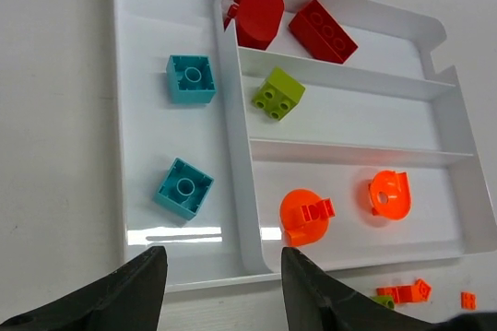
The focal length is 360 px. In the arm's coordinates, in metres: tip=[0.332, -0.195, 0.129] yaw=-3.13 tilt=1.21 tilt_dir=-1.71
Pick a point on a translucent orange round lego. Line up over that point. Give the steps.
Translucent orange round lego: at (389, 186)
Spot straight below the gripper: (180, 280)
Offset right in the image ≈ 0.193 m
Offset up in the image ≈ 0.094 m
Image right, in the arm's axes = (cos(yaw), sin(yaw)) = (cos(-3.13), sin(-3.13)) = (-1.000, -0.012)
Image up, in the arm's axes = (-sin(yaw), cos(yaw)) = (0.012, -1.000)
Move = offset right × image right + offset up × image up = 0.193 × (-1.000, -0.012) + 0.094 × (0.012, -1.000) = (-0.192, -0.096) m
Goal = tip + move = (0.332, -0.195) + (-0.192, -0.096) = (0.140, -0.291) m
Distance to move = √((-0.192)² + (-0.096)²) = 0.215 m
Lined up before the move (within 0.02 m)? 0.215 ≥ 0.02, so no
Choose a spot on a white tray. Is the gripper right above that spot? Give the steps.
White tray: at (389, 113)
Spot straight below the gripper: (180, 280)
Offset right in the image ≈ 0.219 m
Offset up in the image ≈ 0.184 m
Image right, in the arm's axes = (cos(yaw), sin(yaw)) = (cos(-3.13), sin(-3.13)) = (-1.000, -0.012)
Image up, in the arm's axes = (-sin(yaw), cos(yaw)) = (0.012, -1.000)
Move = offset right × image right + offset up × image up = 0.219 × (-1.000, -0.012) + 0.184 × (0.012, -1.000) = (-0.217, -0.187) m
Goal = tip + move = (0.332, -0.195) + (-0.217, -0.187) = (0.115, -0.382) m
Distance to move = √((-0.217)² + (-0.187)²) = 0.286 m
Lined up (within 0.02 m)? 0.286 ≥ 0.02, so no
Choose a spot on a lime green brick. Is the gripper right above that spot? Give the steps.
Lime green brick: at (280, 92)
Spot straight below the gripper: (180, 280)
Offset right in the image ≈ 0.072 m
Offset up in the image ≈ 0.151 m
Image right, in the arm's axes = (cos(yaw), sin(yaw)) = (cos(-3.13), sin(-3.13)) = (-1.000, -0.012)
Image up, in the arm's axes = (-sin(yaw), cos(yaw)) = (0.012, -1.000)
Move = offset right × image right + offset up × image up = 0.072 × (-1.000, -0.012) + 0.151 × (0.012, -1.000) = (-0.070, -0.152) m
Goal = tip + move = (0.332, -0.195) + (-0.070, -0.152) = (0.262, -0.347) m
Distance to move = √((-0.070)² + (-0.152)²) = 0.167 m
Lined up (within 0.02 m)? 0.167 ≥ 0.02, so no
